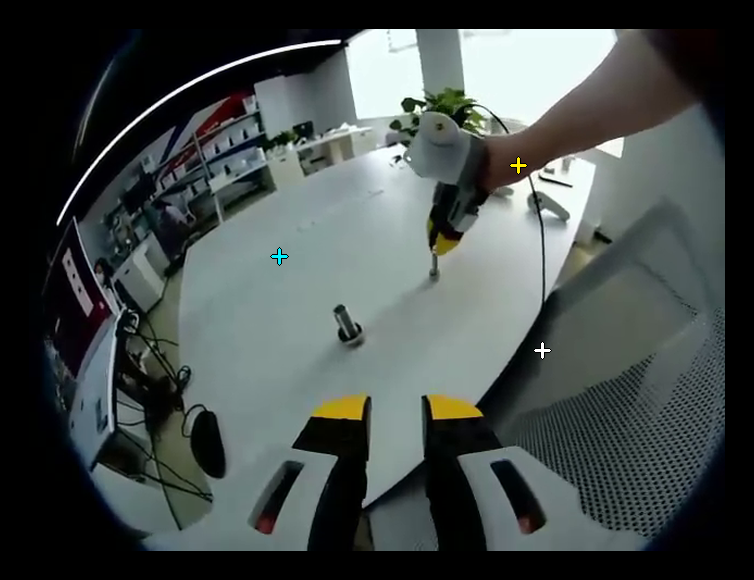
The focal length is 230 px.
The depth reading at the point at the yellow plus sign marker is 8 inches.
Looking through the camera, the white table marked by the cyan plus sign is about 20 inches away.
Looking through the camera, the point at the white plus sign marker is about 11 inches away.
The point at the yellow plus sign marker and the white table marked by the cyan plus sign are 21 inches apart.
